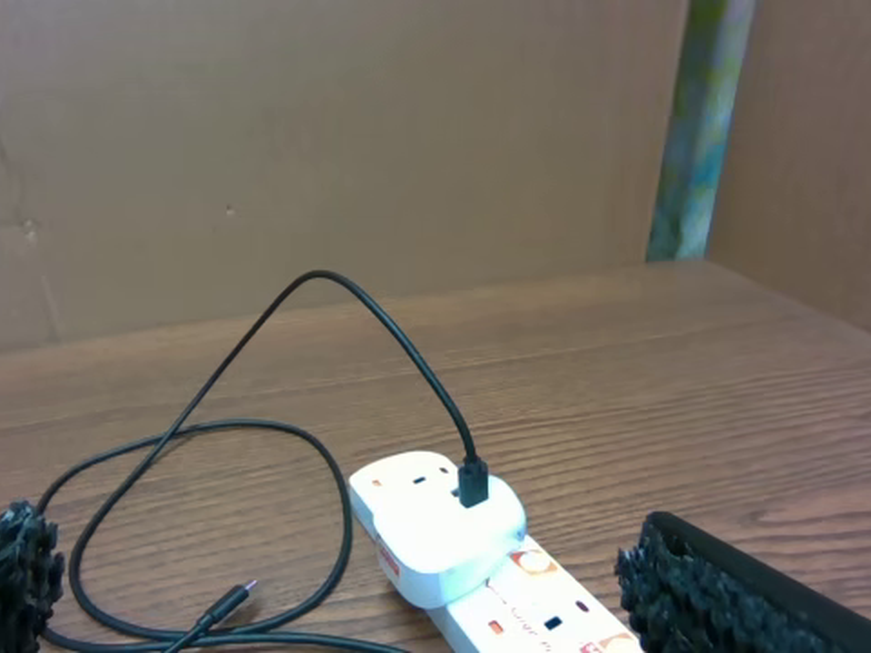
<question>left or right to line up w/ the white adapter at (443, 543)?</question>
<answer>right</answer>
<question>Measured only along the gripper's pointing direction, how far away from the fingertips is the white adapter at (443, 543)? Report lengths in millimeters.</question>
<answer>123</answer>
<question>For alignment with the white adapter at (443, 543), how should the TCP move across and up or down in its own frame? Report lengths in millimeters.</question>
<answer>right 39 and down 123</answer>
